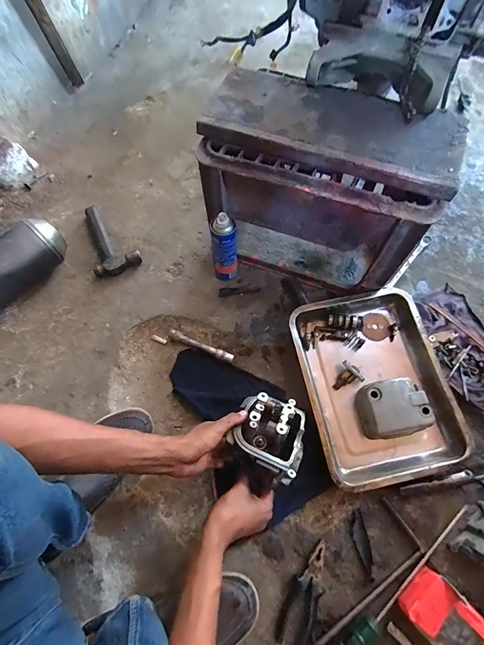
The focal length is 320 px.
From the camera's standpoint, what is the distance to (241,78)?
57.3 cm

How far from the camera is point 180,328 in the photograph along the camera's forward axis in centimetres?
70.4

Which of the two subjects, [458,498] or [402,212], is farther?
[458,498]

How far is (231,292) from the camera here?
28.51 inches

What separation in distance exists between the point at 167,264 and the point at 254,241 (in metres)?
0.222

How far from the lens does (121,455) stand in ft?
1.417

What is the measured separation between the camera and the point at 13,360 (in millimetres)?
651

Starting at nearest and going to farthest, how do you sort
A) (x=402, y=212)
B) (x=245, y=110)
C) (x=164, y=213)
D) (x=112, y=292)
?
1. (x=402, y=212)
2. (x=245, y=110)
3. (x=112, y=292)
4. (x=164, y=213)

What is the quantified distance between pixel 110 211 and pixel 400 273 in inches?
29.17

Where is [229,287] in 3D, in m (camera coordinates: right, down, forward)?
(-0.028, -0.082, 0.741)

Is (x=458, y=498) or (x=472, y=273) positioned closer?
(x=458, y=498)

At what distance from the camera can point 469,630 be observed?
46.1 centimetres

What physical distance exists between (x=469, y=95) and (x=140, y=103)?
0.974 meters

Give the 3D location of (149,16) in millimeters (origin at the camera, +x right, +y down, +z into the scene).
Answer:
(-320, -1060, 1099)

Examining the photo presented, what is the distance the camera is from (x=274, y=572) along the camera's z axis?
542mm

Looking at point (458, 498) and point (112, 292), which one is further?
point (112, 292)

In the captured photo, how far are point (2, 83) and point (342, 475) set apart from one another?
1.168 metres

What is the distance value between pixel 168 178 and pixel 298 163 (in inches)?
19.18

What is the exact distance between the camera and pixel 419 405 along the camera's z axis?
580mm

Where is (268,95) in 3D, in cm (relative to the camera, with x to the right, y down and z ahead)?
(4.6, -39.5, 55.1)

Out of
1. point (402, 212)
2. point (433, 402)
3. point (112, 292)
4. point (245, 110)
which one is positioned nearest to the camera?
point (402, 212)

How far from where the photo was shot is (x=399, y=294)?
664 millimetres

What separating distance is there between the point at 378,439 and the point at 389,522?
14.1 cm
